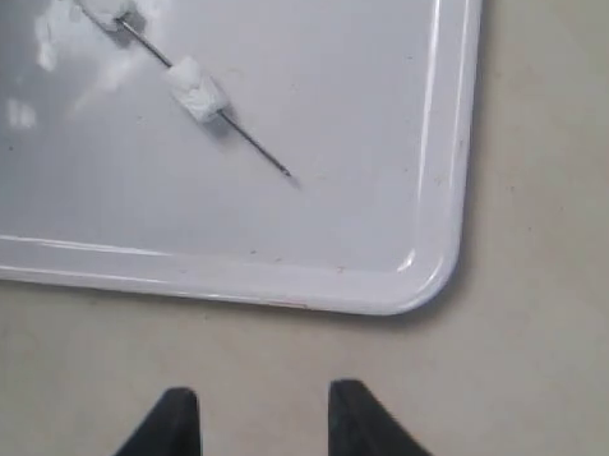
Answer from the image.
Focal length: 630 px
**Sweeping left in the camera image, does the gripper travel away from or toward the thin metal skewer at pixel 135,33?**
toward

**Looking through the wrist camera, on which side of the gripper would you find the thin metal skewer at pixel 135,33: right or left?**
left

